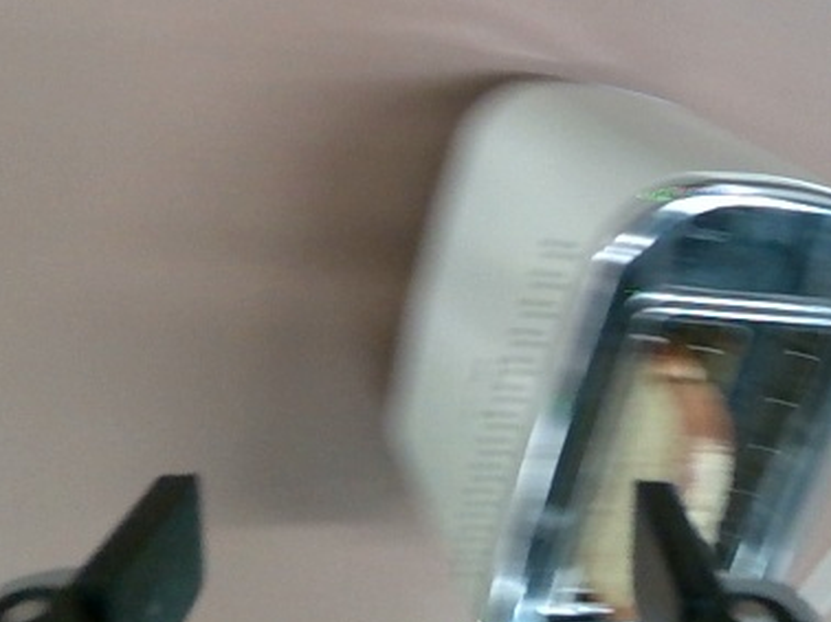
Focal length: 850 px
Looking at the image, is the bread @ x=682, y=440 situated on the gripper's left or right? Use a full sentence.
Relative to the end effector, the bread @ x=682, y=440 falls on the right.
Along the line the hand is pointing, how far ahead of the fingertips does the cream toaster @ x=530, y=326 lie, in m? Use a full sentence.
The remaining forward travel before the fingers are even with the cream toaster @ x=530, y=326 is 0.191 meters.
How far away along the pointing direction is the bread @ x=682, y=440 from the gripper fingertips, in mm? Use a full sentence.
The approach-axis offset between the TCP and the bread @ x=682, y=440 is 157 millimeters.
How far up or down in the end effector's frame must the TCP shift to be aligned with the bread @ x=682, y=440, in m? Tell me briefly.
It's 0.052 meters down in the gripper's frame.
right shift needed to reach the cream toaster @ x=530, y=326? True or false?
true
